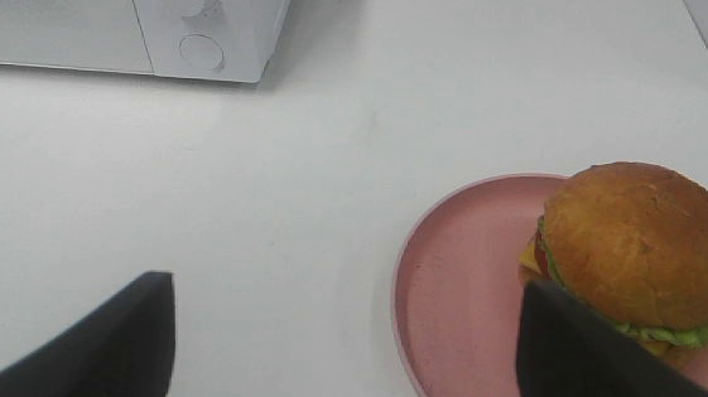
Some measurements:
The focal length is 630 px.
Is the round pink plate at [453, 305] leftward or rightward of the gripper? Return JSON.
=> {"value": "right"}
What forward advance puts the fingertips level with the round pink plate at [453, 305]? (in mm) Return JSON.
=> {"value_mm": 216}
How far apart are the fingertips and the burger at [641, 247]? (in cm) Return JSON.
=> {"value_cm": 21.8}
